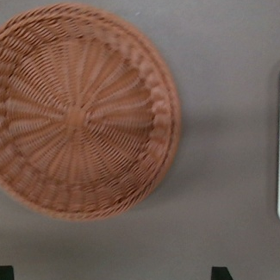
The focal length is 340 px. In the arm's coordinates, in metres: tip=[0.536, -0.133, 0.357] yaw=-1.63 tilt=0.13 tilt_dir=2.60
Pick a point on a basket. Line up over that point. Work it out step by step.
Basket: at (72, 111)
Going straight down, the gripper lands at: (144, 135)
Offset right in the image ≈ -0.104 m
Offset up in the image ≈ 0.034 m
Image right, in the arm's axes = (cos(yaw), sin(yaw)) = (cos(-1.63), sin(-1.63)) = (-0.059, -0.998)
Image up, in the arm's axes = (-sin(yaw), cos(yaw)) = (0.998, -0.059)
Move = offset right × image right + offset up × image up = -0.104 × (-0.059, -0.998) + 0.034 × (0.998, -0.059) = (0.040, 0.102) m
New position = tip + move = (0.536, -0.133) + (0.040, 0.102) = (0.576, -0.031) m
Length of the move = √(0.040² + 0.102²) = 0.110 m
Lined up already (within 0.02 m)? 0.110 ≥ 0.02, so no
